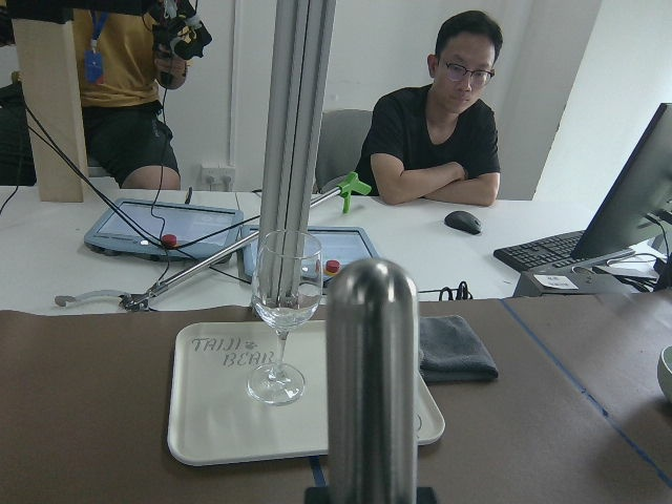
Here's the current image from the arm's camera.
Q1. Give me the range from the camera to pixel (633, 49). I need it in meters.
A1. 2.14m

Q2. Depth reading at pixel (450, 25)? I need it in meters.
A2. 1.38m

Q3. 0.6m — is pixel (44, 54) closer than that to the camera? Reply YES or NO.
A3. NO

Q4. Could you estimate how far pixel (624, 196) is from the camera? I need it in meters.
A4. 0.90m

